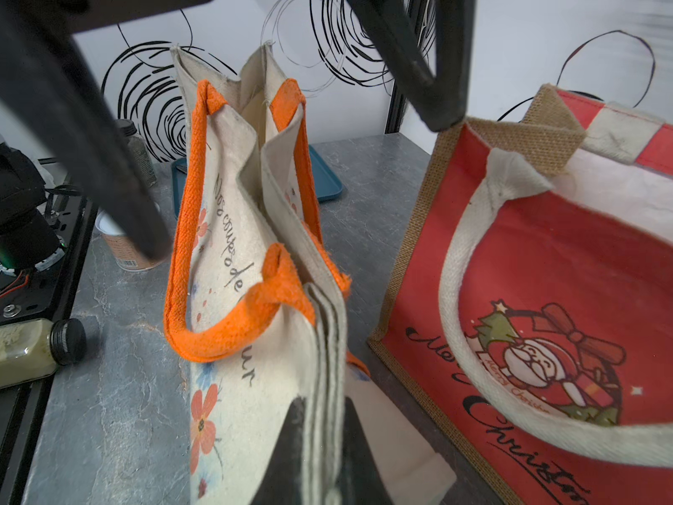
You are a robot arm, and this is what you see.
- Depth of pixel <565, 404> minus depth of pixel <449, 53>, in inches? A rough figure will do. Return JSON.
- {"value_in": 5}
